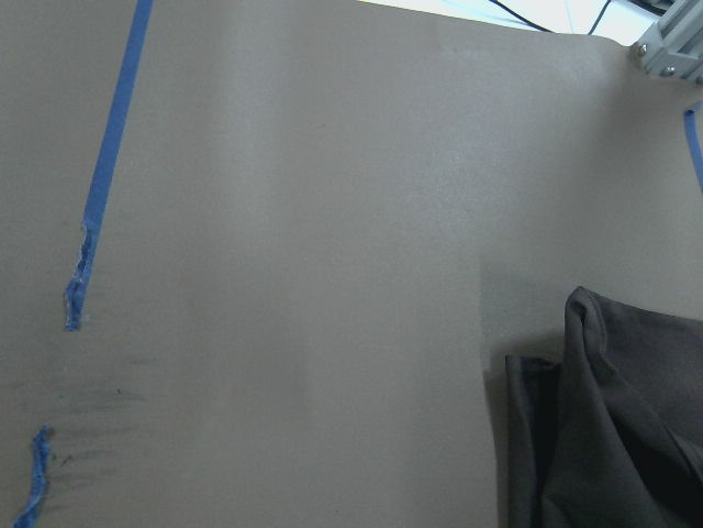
[request] Check: the spot at pixel (x=297, y=464) nearer than 0.5 metres to camera?
Options: No | Yes
[reply] Yes
[request] The spot at pixel (x=364, y=231) or the spot at pixel (x=108, y=426): which one is nearer the camera?
Options: the spot at pixel (x=364, y=231) | the spot at pixel (x=108, y=426)
[reply] the spot at pixel (x=108, y=426)
[request] Which is farther out, the spot at pixel (x=525, y=321) or the spot at pixel (x=15, y=293)?
Options: the spot at pixel (x=15, y=293) | the spot at pixel (x=525, y=321)
[reply] the spot at pixel (x=525, y=321)
[request] Is distance camera to the spot at pixel (x=461, y=328) smaller than 0.12 metres?
Options: Yes | No
[reply] No
